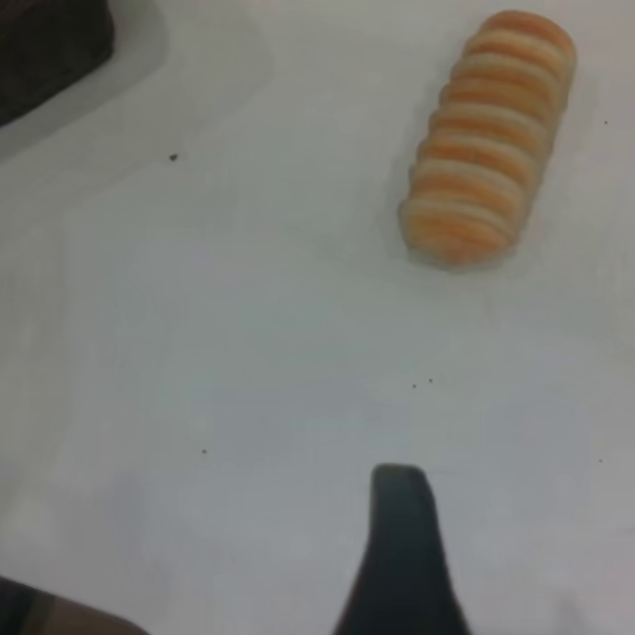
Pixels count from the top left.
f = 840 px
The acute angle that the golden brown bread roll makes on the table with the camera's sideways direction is 68°.
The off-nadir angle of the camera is 20°.
